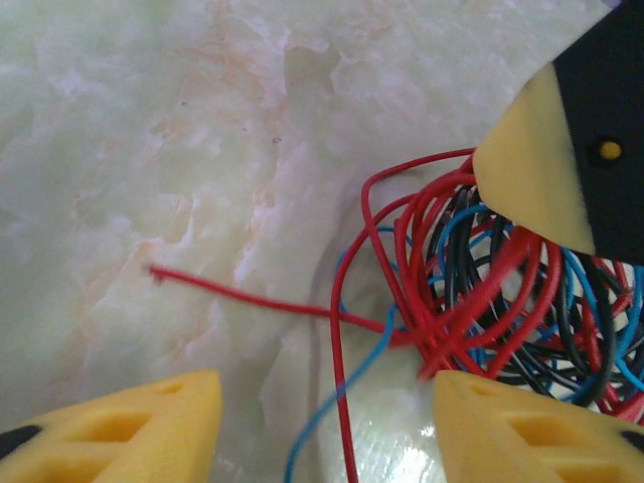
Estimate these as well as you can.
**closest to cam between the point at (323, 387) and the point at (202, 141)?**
The point at (323, 387) is the nearer one.

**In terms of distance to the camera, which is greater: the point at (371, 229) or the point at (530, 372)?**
The point at (371, 229) is farther.

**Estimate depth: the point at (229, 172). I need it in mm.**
Roughly 162 millimeters.

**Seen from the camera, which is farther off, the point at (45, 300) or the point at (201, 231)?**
I think the point at (201, 231).

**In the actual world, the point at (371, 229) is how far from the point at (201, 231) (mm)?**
The distance is about 66 millimeters.

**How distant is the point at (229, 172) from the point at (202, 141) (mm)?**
Looks like 18 millimeters.

